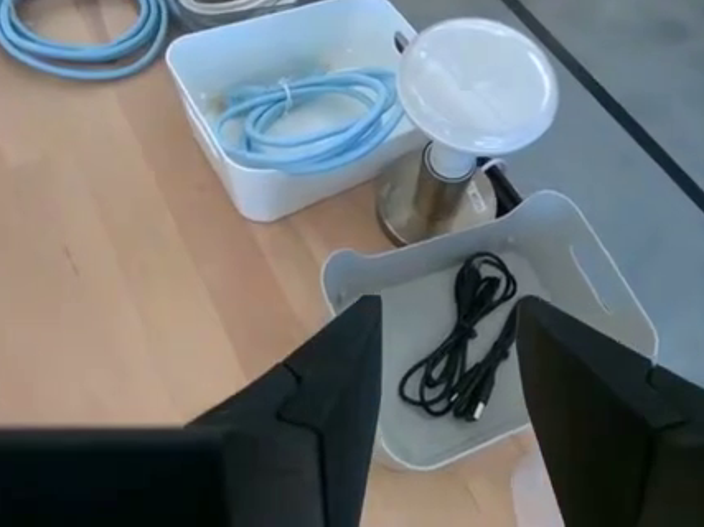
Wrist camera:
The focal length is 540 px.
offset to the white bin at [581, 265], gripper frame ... 11.8 cm right / 10.8 cm down / 26.2 cm forward
